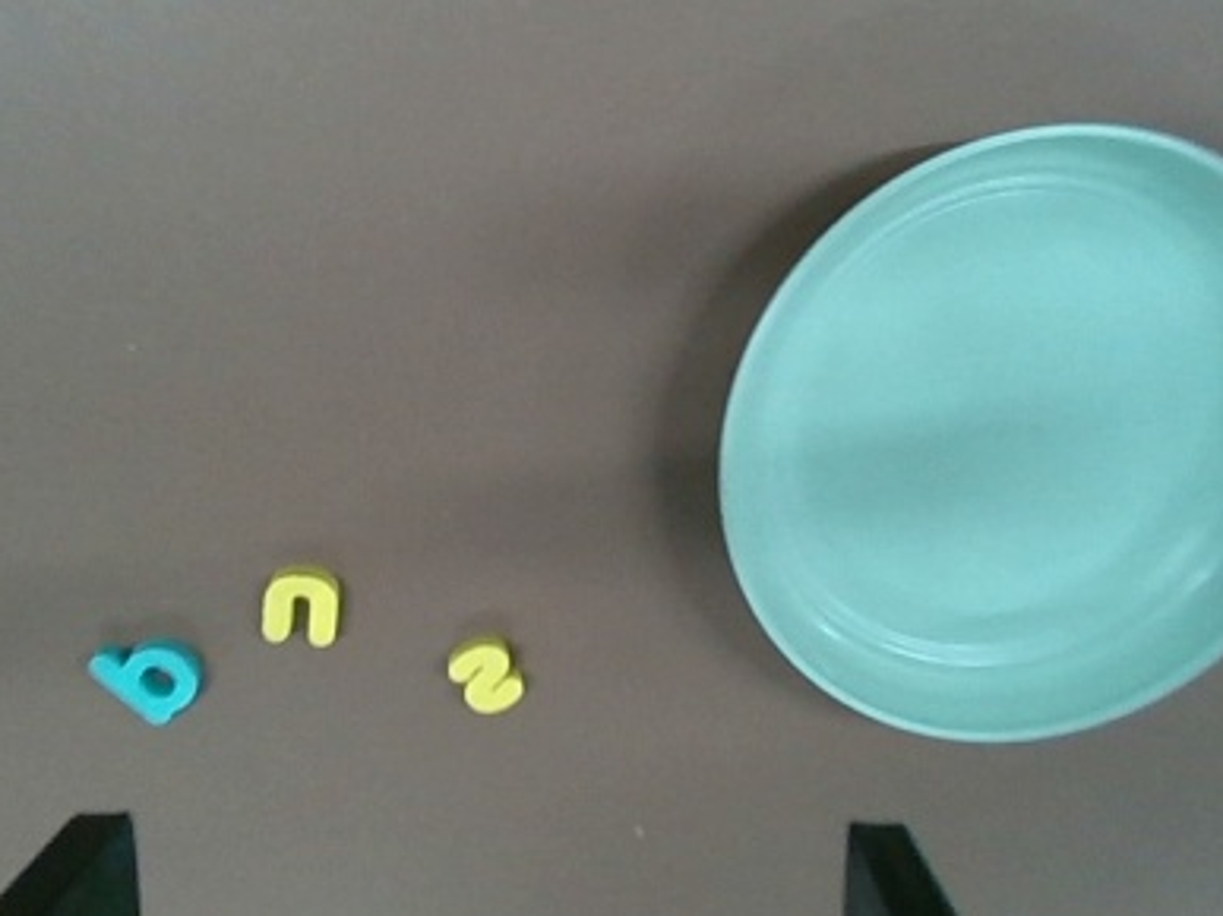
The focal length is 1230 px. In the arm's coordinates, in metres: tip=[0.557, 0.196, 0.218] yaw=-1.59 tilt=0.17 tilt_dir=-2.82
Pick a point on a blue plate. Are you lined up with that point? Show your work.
Blue plate: at (1041, 418)
Going straight down, the gripper lands at: (497, 399)
Gap right in the image ≈ 0.174 m
Gap up in the image ≈ -0.012 m
Image right, in the arm's axes = (cos(yaw), sin(yaw)) = (cos(-1.59), sin(-1.59)) = (-0.019, -1.000)
Image up, in the arm's axes = (-sin(yaw), cos(yaw)) = (1.000, -0.019)
Move = gap right × image right + gap up × image up = 0.174 × (-0.019, -1.000) + (-0.012) × (1.000, -0.019) = (-0.015, -0.174) m
Target = tip + move = (0.557, 0.196) + (-0.015, -0.174) = (0.542, 0.022) m
Length of the move = √((-0.015)² + (-0.174)²) = 0.175 m
Lined up (within 0.02 m)? 0.175 ≥ 0.02, so no
